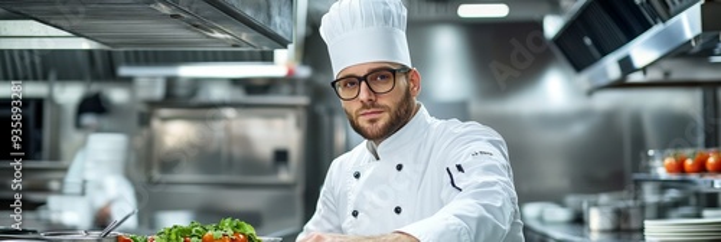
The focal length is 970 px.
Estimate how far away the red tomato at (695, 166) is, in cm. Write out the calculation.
Endpoints: (683, 165), (704, 165)
Real size ≈ 10.0 cm
Size in pixels = 704 - 683 = 21 px
Distance = focal length * real size / size in pixels = 970 * 10.0 / 21 = 461.9 cm
